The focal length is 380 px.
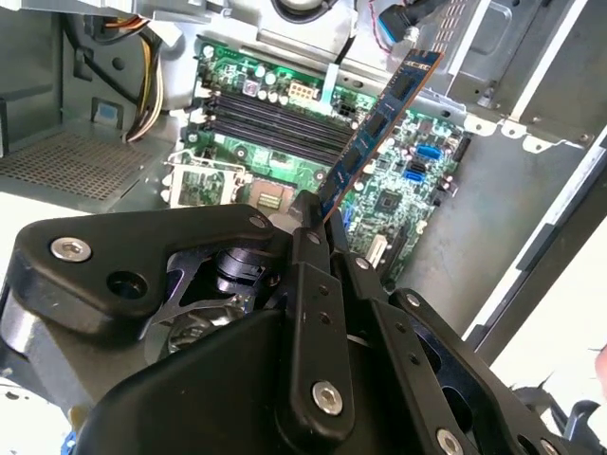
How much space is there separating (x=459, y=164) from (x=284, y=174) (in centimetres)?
16.3

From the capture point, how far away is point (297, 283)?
0.307 ft

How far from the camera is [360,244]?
38.4 cm

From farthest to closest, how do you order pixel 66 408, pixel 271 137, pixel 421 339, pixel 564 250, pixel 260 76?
1. pixel 271 137
2. pixel 260 76
3. pixel 564 250
4. pixel 421 339
5. pixel 66 408

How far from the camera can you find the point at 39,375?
2.69 inches

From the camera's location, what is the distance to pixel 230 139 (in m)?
0.330

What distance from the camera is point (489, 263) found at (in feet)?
0.913

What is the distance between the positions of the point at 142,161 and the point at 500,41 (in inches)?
12.11

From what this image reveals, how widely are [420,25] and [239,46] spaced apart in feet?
0.465

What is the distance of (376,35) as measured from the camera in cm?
30.2

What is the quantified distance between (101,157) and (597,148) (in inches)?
12.19

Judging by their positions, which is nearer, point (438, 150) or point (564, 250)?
point (564, 250)

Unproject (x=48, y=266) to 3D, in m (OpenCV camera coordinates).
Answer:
(-0.045, 0.007, 0.066)

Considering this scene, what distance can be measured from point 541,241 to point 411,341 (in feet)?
0.548

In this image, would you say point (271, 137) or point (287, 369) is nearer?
point (287, 369)

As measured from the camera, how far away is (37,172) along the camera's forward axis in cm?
22.8

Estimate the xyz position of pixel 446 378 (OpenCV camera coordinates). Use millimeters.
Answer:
(38, 41, 99)

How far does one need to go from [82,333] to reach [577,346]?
24.09 inches

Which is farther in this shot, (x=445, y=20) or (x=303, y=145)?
(x=303, y=145)

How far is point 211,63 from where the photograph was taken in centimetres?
30.1

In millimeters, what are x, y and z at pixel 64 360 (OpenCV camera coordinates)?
(-40, 23, 62)

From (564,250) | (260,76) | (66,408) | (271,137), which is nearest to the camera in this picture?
(66,408)

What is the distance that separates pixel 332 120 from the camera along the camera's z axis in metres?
0.324
